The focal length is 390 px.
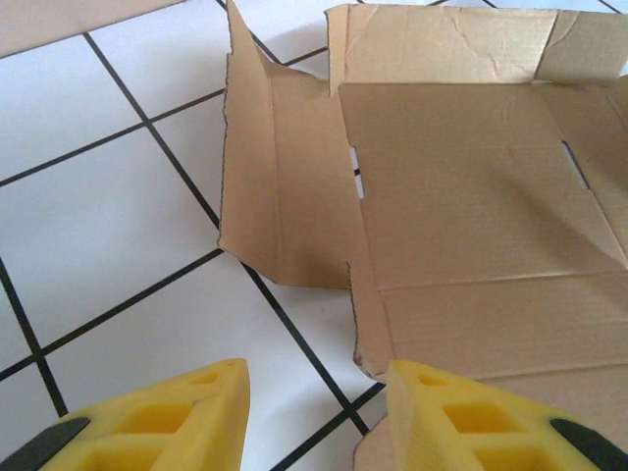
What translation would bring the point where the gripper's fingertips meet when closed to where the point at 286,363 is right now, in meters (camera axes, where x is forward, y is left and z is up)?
(0.086, 0.014, -0.024)

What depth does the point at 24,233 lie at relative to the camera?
0.197 metres

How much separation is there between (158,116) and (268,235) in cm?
11.1

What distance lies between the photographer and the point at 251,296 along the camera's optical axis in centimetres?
19.3

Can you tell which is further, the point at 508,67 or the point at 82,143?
the point at 508,67

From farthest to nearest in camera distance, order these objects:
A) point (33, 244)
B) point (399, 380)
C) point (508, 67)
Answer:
point (508, 67) > point (33, 244) > point (399, 380)

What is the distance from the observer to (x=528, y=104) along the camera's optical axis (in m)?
0.276

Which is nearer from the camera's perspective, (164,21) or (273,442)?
(273,442)

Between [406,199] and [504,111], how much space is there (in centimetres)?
11.2

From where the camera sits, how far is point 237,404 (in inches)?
3.23

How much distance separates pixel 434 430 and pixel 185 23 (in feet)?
1.026

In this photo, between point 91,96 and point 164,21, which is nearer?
point 91,96

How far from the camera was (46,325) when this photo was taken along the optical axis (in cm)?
17.8

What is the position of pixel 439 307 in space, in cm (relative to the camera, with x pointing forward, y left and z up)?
(19.9, -6.5, -3.6)

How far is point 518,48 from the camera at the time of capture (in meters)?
0.264

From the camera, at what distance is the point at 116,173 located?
0.219 metres

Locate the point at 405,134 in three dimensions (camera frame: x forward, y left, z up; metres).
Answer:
(0.252, -0.061, 0.067)

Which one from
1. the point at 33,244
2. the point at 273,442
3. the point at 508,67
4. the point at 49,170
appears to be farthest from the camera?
the point at 508,67

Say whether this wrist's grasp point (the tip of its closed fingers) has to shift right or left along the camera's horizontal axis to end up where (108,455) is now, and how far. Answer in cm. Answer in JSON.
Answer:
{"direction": "left", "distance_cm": 3.2}

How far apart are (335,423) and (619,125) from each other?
285 millimetres

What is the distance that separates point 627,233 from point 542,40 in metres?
0.139

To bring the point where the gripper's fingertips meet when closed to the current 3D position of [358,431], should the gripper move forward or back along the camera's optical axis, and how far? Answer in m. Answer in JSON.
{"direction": "forward", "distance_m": 0.075}

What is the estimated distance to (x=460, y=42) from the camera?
0.842ft

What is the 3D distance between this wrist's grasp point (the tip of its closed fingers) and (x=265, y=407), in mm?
89

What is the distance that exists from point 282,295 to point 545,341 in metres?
0.135

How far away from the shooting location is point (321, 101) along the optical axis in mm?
259

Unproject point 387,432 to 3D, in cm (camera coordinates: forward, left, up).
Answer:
(17.0, -3.3, -8.5)
